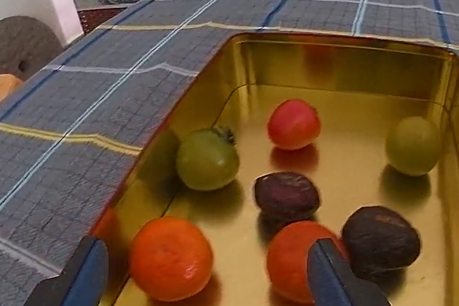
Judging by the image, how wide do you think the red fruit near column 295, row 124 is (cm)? 3.4 cm or so.
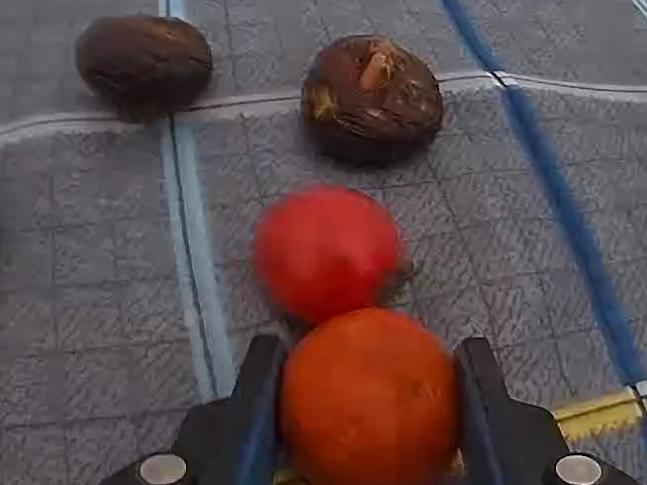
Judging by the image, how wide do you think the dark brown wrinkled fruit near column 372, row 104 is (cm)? 3.8 cm or so.
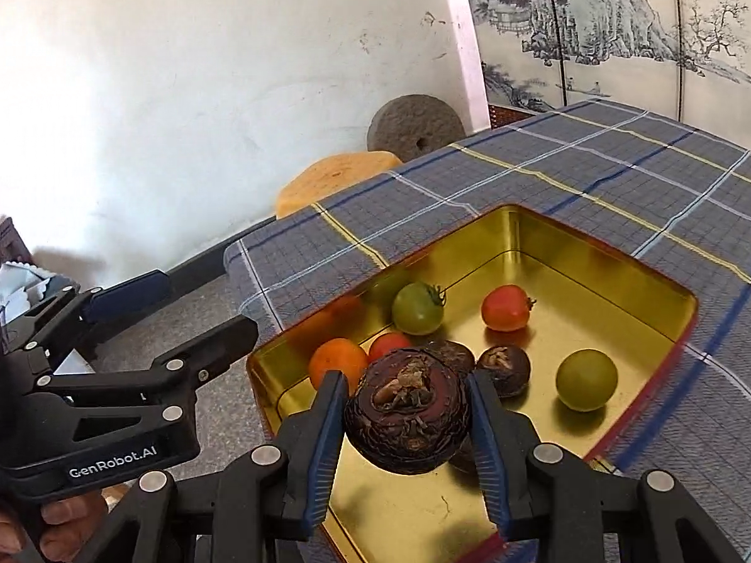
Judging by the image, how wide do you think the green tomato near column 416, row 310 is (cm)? 3.6 cm or so.
